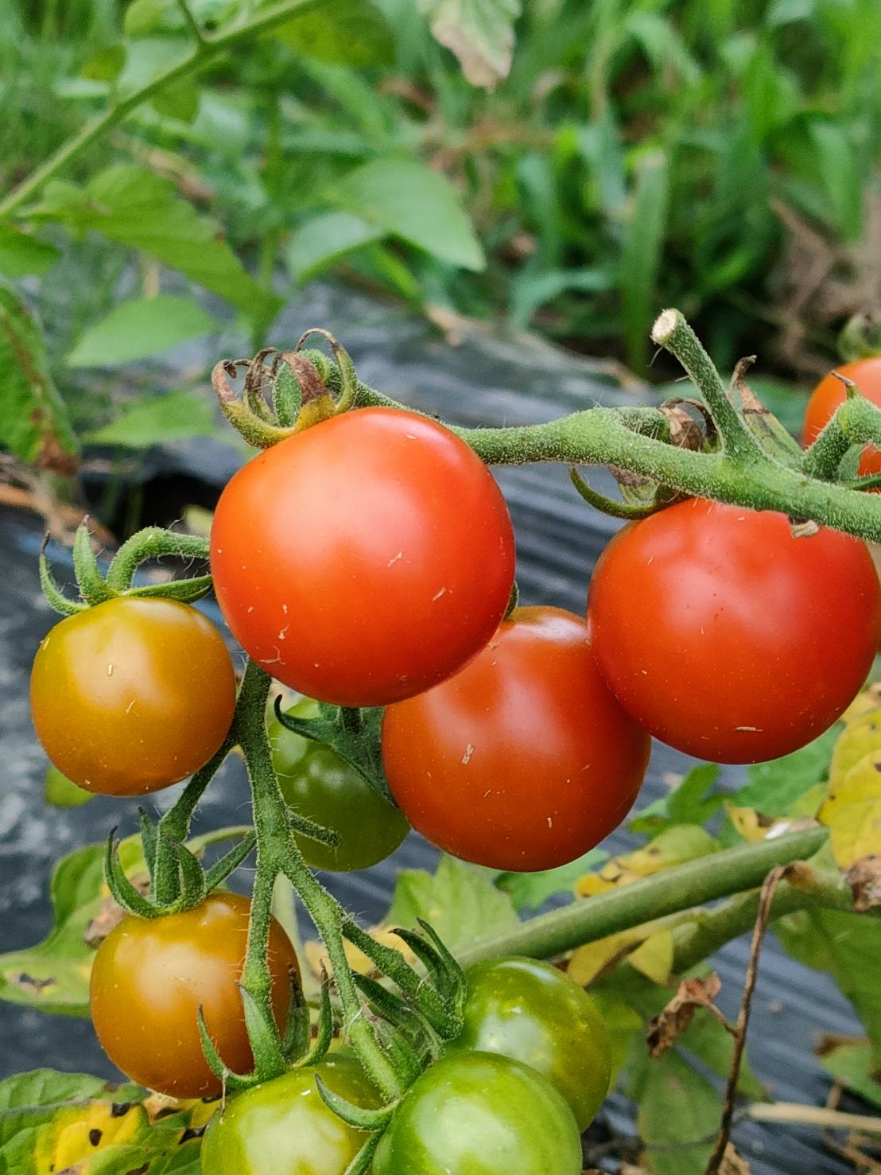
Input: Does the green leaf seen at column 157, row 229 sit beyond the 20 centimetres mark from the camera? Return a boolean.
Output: true
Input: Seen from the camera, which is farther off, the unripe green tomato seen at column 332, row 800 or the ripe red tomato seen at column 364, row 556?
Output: unripe green tomato
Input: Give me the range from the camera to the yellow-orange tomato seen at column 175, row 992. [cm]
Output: 20.6
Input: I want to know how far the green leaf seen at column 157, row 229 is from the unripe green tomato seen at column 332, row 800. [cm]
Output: 14.1
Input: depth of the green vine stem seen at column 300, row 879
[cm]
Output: 20.5
